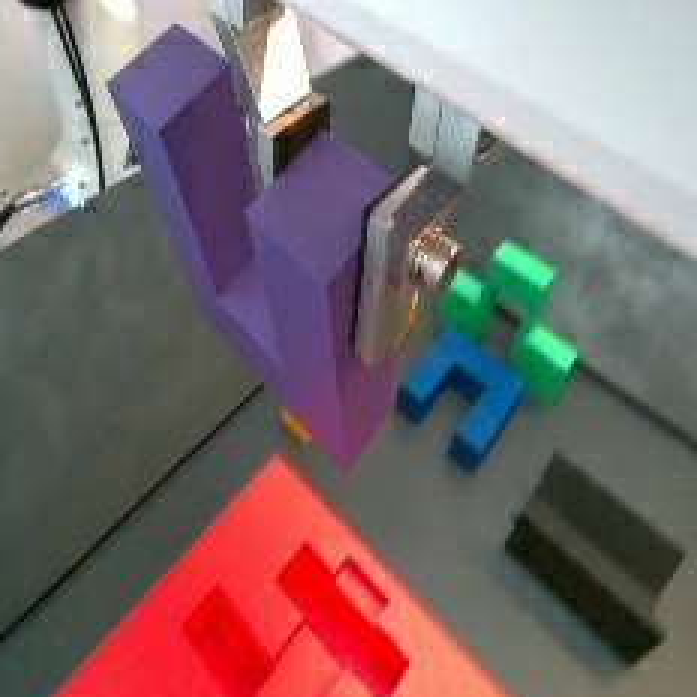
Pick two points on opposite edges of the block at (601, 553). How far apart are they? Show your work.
Physical size ≈ 9.2 cm
Edge pixels: (562, 596), (635, 517)
Apparent size = √((635 - 562)² + (596 - 517)²) = 108 px
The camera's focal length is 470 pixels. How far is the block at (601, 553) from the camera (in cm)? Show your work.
Distance = focal length · physical size / apparent size = 470 · 9.2 / 108 = 40.0 cm
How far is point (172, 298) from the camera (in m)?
0.47
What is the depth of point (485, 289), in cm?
53.6
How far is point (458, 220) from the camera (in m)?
0.64
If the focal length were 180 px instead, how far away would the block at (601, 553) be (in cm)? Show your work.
Distance = focal length · physical size / apparent size = 180 · 9.2 / 108 = 15.3 cm
